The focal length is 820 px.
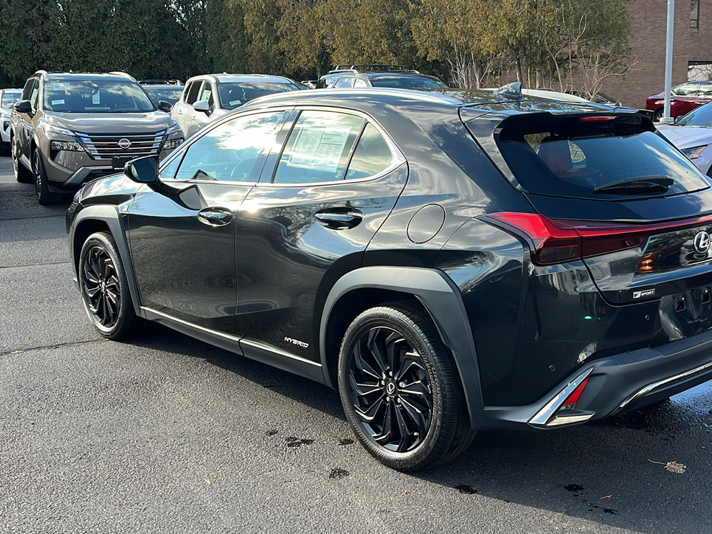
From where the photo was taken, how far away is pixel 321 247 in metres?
3.93

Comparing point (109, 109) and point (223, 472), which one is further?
point (109, 109)

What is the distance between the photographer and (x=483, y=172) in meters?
3.46

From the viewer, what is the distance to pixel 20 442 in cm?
421

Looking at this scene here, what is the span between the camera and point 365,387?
3883 mm

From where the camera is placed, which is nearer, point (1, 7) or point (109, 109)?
point (109, 109)

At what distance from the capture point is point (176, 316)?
5080 mm

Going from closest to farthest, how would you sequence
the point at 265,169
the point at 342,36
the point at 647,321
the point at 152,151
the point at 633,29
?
1. the point at 647,321
2. the point at 265,169
3. the point at 152,151
4. the point at 342,36
5. the point at 633,29

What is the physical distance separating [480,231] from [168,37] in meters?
44.3

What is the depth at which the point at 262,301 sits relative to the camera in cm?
433

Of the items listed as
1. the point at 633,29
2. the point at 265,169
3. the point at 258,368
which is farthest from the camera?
the point at 633,29

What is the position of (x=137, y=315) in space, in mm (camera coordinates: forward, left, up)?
(5549, 1443, -322)

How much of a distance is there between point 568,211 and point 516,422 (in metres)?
0.88

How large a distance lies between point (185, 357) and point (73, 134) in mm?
6956

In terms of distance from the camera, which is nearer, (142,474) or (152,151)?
(142,474)

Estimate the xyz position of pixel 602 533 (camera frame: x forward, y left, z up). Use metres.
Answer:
(3.20, -0.97, -1.05)

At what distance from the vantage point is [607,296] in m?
3.19

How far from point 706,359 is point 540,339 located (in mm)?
871

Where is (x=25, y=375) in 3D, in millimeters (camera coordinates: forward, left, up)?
(5179, 2025, -664)

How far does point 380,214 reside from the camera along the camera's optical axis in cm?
371

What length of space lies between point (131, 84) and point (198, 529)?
11.3m

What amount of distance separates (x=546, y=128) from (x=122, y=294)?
317 cm

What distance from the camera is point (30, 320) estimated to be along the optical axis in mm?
6384
